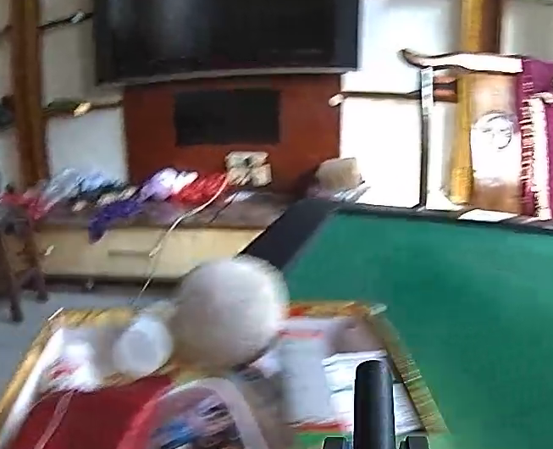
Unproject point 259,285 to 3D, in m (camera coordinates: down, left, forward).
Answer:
(0.034, 0.010, 0.293)

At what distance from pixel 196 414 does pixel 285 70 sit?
1.95 meters

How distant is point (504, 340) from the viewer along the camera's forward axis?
36.8 centimetres

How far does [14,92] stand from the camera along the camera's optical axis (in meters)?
2.34

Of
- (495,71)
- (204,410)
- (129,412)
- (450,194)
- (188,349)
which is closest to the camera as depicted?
(129,412)

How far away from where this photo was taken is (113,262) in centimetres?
209.8

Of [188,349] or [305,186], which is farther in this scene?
[305,186]

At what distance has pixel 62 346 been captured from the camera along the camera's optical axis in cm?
30.2

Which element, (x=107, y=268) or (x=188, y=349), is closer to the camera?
(x=188, y=349)

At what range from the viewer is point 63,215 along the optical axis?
2191mm

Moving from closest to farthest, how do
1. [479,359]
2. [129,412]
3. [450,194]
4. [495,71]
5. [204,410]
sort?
[129,412], [204,410], [479,359], [495,71], [450,194]

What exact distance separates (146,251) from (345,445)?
2.02 metres

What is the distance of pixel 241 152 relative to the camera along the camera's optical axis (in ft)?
7.47

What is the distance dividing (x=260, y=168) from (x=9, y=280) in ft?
3.81

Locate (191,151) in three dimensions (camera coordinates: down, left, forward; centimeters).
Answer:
(-33.6, 38.6, 232.8)

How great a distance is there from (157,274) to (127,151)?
27.07 inches

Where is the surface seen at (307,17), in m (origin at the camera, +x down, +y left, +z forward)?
(-0.826, -0.095, 1.952)

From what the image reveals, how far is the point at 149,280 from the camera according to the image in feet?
6.78

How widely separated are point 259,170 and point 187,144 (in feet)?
1.17

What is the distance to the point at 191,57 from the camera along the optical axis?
6.946 feet

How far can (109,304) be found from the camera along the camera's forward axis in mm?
2028

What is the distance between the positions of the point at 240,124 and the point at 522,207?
138.5 cm

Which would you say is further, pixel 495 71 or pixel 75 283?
pixel 75 283
